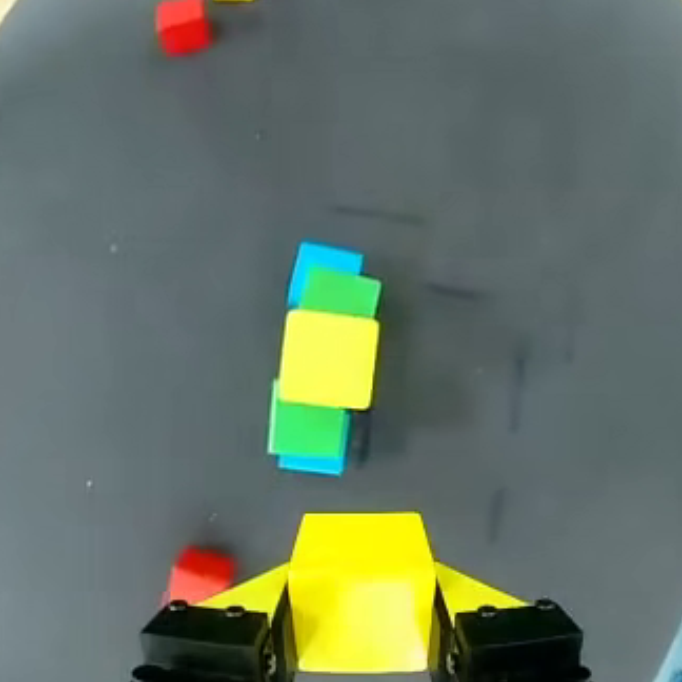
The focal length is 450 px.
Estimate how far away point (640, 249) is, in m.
0.25
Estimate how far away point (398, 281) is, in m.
0.23
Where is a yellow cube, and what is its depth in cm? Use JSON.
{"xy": [329, 354], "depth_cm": 14.3}
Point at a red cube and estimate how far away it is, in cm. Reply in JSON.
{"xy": [203, 571], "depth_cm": 20.8}
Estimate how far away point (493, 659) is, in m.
0.06
